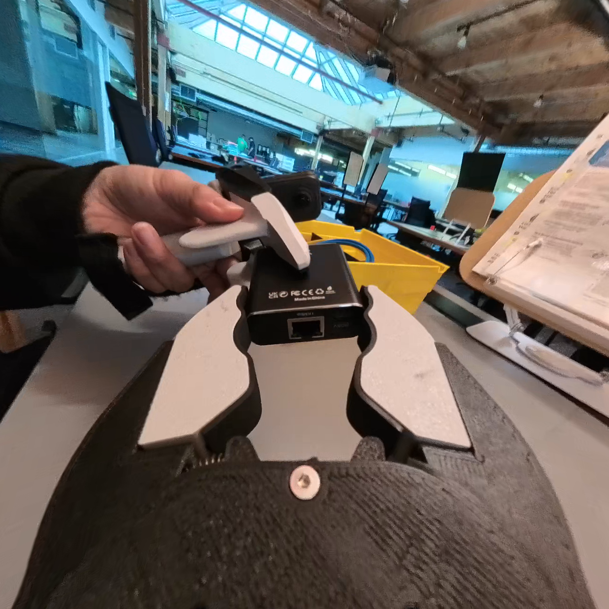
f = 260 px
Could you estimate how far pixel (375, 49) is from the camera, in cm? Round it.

461 cm

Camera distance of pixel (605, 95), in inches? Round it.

171 in

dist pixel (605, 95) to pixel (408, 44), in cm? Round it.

345 cm

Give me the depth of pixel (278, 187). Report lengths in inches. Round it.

9 in

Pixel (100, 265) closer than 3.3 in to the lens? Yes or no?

No

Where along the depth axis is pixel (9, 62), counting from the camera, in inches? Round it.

136 in

